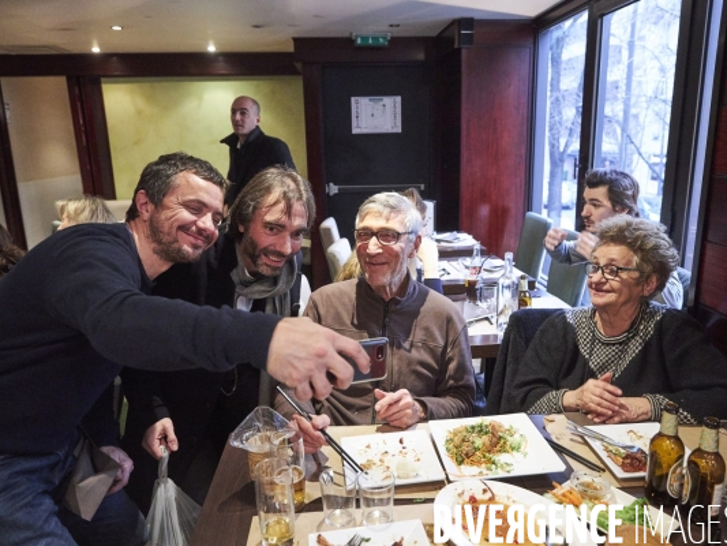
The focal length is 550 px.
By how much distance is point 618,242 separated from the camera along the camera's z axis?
1.64 meters

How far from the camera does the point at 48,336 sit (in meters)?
1.16

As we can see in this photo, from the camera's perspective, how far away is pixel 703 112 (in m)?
2.56

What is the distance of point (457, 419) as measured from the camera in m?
1.42

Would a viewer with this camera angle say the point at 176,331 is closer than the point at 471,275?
Yes

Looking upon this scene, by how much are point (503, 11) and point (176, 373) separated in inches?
149

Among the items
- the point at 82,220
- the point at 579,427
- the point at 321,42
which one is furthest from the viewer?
the point at 321,42

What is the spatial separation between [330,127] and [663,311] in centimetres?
457

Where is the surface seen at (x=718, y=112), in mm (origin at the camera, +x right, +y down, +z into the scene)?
(1082, -489, 1651)

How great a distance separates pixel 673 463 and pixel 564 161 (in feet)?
11.9

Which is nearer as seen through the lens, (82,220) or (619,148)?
(82,220)

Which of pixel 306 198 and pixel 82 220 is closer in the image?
pixel 306 198

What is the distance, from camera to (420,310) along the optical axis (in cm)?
174

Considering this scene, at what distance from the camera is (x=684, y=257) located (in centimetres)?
271

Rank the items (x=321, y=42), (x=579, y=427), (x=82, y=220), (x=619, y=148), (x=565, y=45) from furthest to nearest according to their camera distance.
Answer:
1. (x=321, y=42)
2. (x=565, y=45)
3. (x=619, y=148)
4. (x=82, y=220)
5. (x=579, y=427)

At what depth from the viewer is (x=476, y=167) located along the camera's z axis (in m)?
4.83

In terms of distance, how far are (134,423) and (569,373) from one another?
139cm

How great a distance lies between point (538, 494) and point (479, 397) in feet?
4.92

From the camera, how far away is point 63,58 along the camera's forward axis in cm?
612

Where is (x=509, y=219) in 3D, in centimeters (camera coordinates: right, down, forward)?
(133, -49, 498)

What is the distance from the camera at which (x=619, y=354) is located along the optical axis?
5.26 feet

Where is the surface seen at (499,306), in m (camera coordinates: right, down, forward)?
(0.60, 0.15, 2.40)

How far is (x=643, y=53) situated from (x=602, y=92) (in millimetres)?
423
